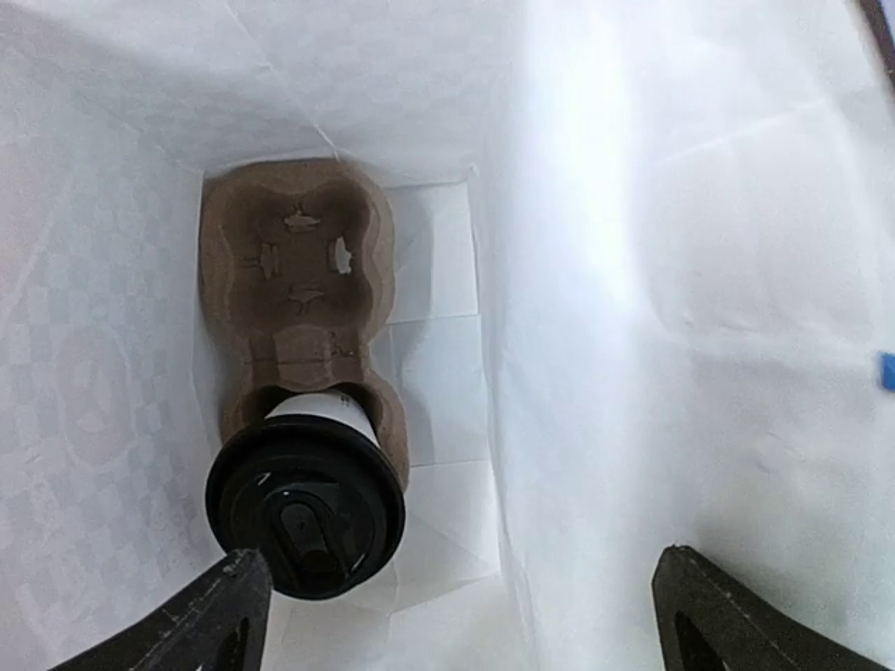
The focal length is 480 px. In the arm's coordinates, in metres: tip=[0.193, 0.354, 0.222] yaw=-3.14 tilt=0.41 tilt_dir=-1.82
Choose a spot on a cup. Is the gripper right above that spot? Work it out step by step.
Cup: pixel (308, 510)
Spot straight below the gripper: (426, 412)
Gap right in the image ≈ -0.053 m
Gap up in the image ≈ -0.018 m
Image right, in the arm's axes = (cos(yaw), sin(yaw)) = (cos(-3.14), sin(-3.14)) = (-1.000, -0.002)
Image up, in the arm's axes = (-sin(yaw), cos(yaw)) = (0.002, -1.000)
Move = gap right × image right + gap up × image up = -0.053 × (-1.000, -0.002) + (-0.018) × (0.002, -1.000) = (0.053, 0.018) m
New position = tip + move = (0.193, 0.354) + (0.053, 0.018) = (0.246, 0.372) m
Distance to move = √(0.053² + 0.018²) = 0.056 m
Lined up (within 0.02 m)? 0.056 ≥ 0.02, so no
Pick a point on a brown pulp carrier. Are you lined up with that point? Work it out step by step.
Brown pulp carrier: pixel (287, 280)
Spot straight below the gripper: (426, 412)
Gap right in the image ≈ -0.079 m
Gap up in the image ≈ 0.083 m
Image right, in the arm's axes = (cos(yaw), sin(yaw)) = (cos(-3.14), sin(-3.14)) = (-1.000, -0.002)
Image up, in the arm's axes = (-sin(yaw), cos(yaw)) = (0.002, -1.000)
Move = gap right × image right + gap up × image up = -0.079 × (-1.000, -0.002) + 0.083 × (0.002, -1.000) = (0.079, -0.083) m
New position = tip + move = (0.193, 0.354) + (0.079, -0.083) = (0.272, 0.271) m
Distance to move = √(0.079² + (-0.083)²) = 0.115 m
Lined up (within 0.02 m)? 0.115 ≥ 0.02, so no
